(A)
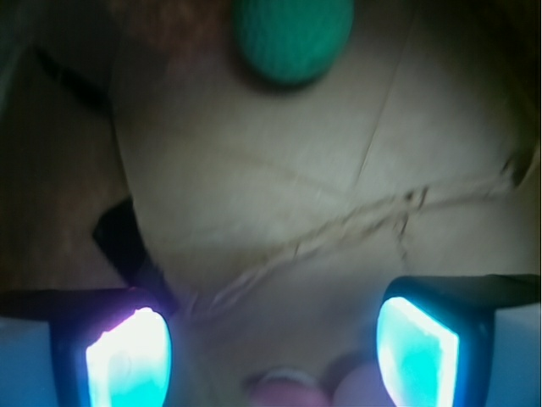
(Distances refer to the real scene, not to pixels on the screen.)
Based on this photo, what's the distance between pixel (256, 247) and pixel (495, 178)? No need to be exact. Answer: Approximately 4 in
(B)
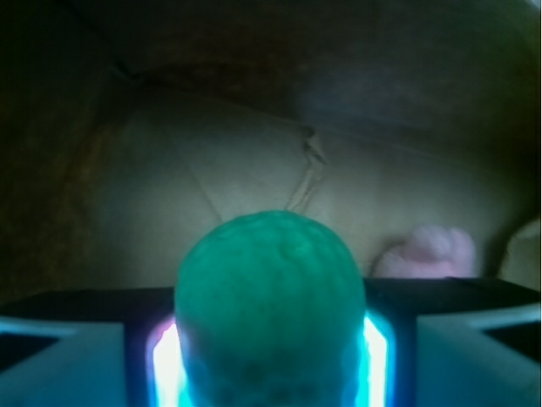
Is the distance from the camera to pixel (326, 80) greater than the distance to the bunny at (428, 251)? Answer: Yes
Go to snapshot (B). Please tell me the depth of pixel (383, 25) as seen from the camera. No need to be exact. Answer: Approximately 4 in
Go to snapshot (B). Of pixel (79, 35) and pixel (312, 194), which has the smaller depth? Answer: Pixel (79, 35)
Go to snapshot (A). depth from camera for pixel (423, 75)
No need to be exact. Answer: Approximately 5 in
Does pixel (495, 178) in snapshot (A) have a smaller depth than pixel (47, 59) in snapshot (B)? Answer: No
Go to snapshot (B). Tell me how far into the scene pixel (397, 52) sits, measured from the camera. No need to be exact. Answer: Approximately 4 in
